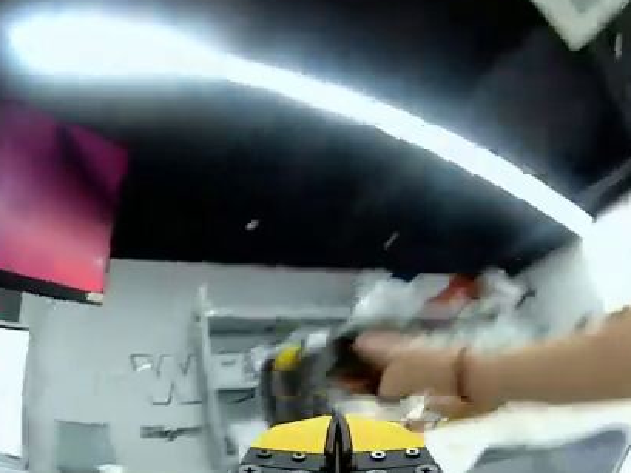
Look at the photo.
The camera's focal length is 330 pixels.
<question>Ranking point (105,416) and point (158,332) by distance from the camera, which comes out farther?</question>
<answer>point (158,332)</answer>
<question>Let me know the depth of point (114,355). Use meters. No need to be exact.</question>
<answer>2.1</answer>
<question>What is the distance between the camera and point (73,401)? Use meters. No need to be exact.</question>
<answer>1.7</answer>
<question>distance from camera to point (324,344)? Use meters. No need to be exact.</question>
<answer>0.3</answer>
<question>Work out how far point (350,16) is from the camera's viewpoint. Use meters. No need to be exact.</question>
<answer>1.5</answer>
